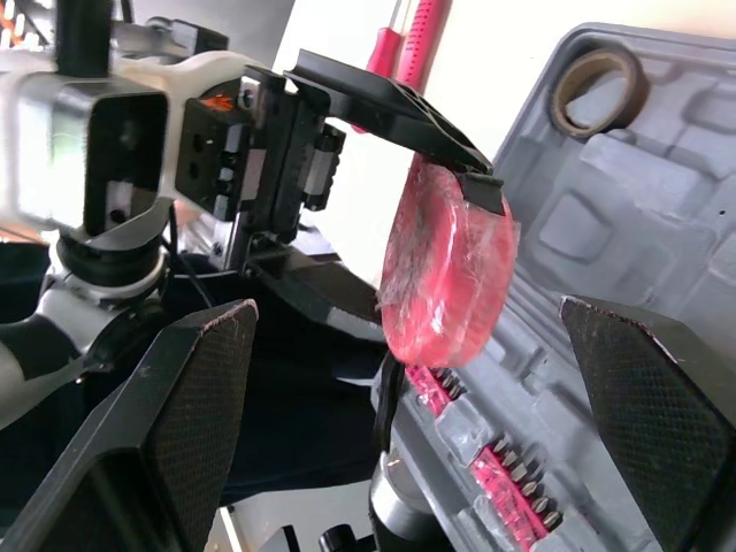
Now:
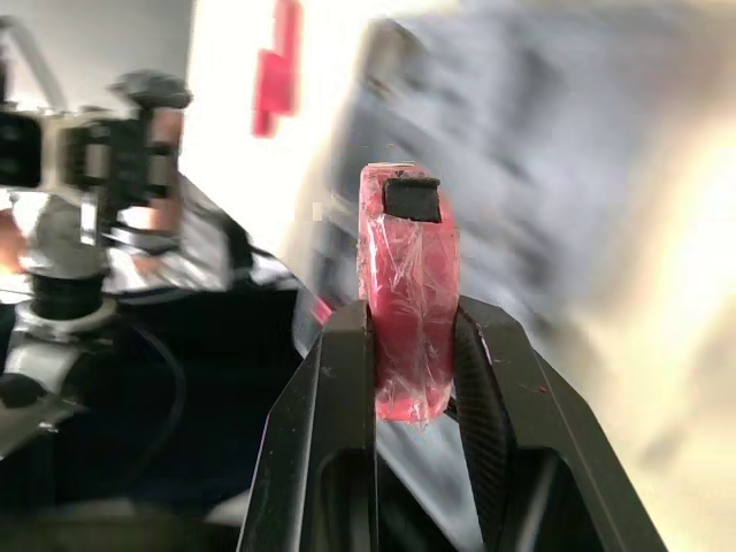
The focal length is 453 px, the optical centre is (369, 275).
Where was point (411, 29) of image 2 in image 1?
[653, 54]
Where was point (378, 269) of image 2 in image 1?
moved
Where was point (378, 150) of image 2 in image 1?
[551, 198]
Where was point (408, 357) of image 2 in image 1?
moved
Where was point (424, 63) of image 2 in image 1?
[667, 106]
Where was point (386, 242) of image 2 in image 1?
moved
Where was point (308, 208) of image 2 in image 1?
hidden
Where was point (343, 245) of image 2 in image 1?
hidden
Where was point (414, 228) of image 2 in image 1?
moved
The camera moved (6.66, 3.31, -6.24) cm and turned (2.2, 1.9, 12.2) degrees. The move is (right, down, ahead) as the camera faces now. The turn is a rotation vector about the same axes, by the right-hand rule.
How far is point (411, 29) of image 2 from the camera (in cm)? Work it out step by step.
Match in image 1: (653, 54)
Lens distortion: small
Without the rotation = (653, 54) rotated by (-2.2, -1.9, -12.2) degrees = (578, 28)
Shift in x = 578 - 411 = 167 px
Pixels from centre = 578 - 369 = 209 px
Depth = (focal length * move right - pixels from centre * move ahead) / shift = (453 * 6.66 - 209 * (-6.24)) / 167 = (3016.98 - (-1304.16)) / 167 = 4321.14 / 167 = 25.9 cm
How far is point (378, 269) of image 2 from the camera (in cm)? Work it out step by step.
Match in image 1: it moved, so can't triangulate
Estimated depth ~ 8.5 cm
